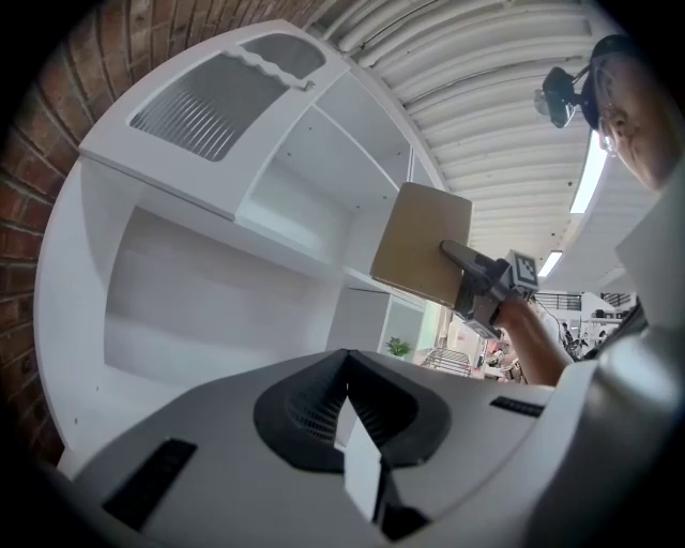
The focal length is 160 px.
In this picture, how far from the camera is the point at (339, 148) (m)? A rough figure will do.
Around 0.37 meters
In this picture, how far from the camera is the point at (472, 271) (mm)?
Around 228 millimeters
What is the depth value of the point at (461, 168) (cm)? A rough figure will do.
Around 140 centimeters
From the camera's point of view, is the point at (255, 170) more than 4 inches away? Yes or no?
Yes
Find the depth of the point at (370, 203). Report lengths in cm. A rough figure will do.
Around 58 centimeters
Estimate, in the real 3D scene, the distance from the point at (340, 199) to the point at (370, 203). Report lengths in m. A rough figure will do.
Around 0.12 meters
